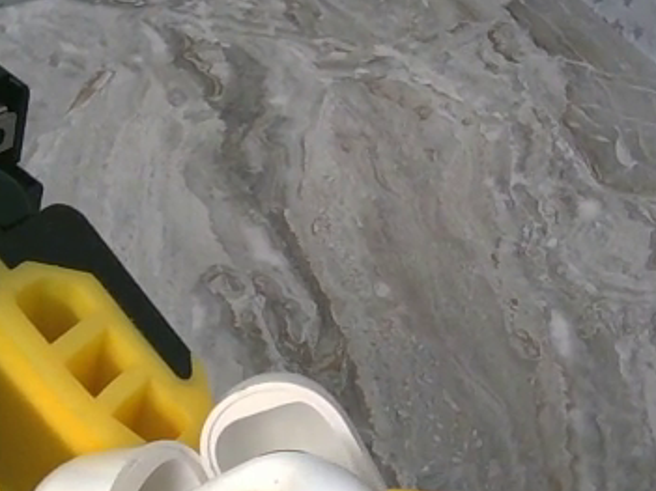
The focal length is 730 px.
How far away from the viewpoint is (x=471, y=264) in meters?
0.479

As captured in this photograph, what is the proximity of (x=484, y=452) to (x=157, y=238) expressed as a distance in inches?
9.28

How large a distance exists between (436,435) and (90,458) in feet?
1.070

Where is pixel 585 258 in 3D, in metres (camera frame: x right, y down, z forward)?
(0.173, 0.009, 0.493)

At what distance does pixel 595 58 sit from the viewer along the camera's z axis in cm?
62.2

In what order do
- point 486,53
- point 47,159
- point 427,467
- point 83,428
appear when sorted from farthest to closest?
point 486,53 > point 47,159 > point 427,467 > point 83,428

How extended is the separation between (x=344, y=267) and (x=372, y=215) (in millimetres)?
48

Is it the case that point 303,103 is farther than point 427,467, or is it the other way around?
point 303,103

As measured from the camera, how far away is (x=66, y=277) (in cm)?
12.4

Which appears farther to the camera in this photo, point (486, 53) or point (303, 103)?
point (486, 53)

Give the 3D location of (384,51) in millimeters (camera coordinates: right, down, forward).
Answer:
(45, -158, 595)

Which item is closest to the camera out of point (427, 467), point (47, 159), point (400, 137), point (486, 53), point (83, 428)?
point (83, 428)

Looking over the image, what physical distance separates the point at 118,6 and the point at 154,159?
0.557 ft

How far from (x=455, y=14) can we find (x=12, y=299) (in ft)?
1.911

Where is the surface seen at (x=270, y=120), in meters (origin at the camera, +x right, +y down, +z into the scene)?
(-0.043, -0.091, 0.534)

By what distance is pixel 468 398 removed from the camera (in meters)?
0.422

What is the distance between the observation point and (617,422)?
424 mm

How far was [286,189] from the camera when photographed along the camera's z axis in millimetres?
498

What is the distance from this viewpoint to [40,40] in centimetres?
55.5

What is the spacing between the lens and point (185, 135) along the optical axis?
0.516 m

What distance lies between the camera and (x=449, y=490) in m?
0.389

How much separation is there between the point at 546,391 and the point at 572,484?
56 millimetres

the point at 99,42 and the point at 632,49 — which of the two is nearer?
the point at 99,42
